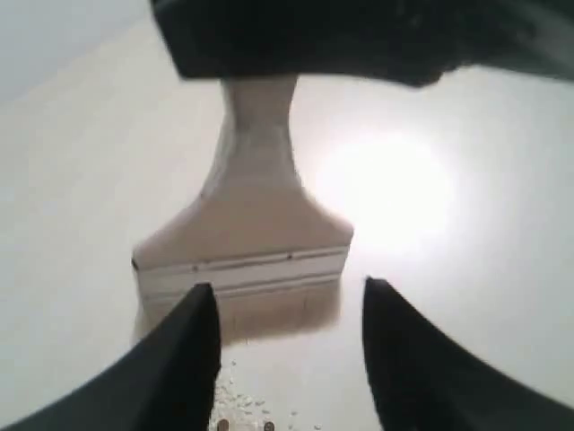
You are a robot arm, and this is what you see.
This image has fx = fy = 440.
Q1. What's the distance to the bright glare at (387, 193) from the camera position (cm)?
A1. 46 centimetres

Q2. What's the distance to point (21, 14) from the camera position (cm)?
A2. 48 centimetres

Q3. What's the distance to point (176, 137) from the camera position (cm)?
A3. 49 centimetres

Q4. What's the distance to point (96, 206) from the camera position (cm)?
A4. 41 centimetres

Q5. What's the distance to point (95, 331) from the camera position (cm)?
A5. 33 centimetres

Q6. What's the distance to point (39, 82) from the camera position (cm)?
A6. 54 centimetres

